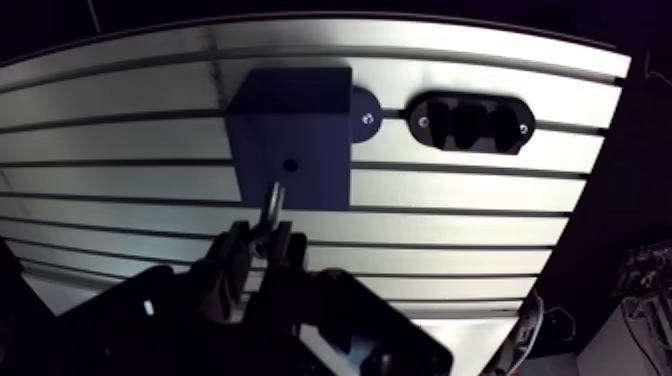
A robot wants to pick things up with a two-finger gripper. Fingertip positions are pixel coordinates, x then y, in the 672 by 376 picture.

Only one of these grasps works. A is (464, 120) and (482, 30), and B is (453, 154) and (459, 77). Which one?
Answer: B

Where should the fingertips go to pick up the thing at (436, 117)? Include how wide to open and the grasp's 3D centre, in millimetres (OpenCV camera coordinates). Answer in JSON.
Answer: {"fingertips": [[473, 158], [488, 77]], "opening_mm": 72, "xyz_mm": [112, -59, 270]}

